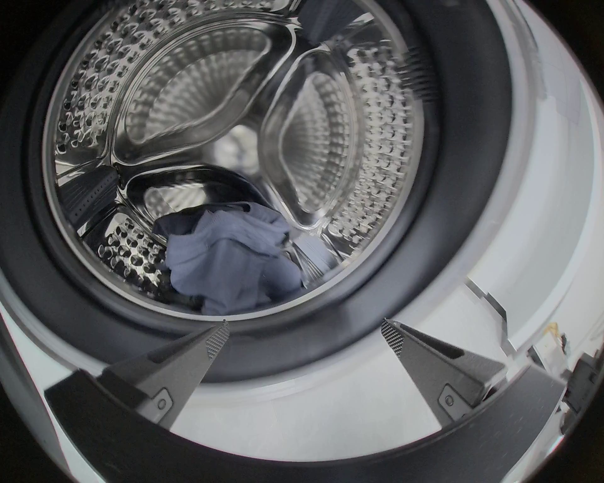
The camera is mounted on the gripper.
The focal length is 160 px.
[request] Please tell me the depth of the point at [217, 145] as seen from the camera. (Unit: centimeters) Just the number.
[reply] 23.2
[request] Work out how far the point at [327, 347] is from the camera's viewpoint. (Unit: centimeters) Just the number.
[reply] 13.8
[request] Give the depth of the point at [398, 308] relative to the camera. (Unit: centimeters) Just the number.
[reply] 12.1
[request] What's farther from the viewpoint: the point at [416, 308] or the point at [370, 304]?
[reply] point at [370, 304]
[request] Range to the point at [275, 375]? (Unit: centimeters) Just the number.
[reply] 12.3
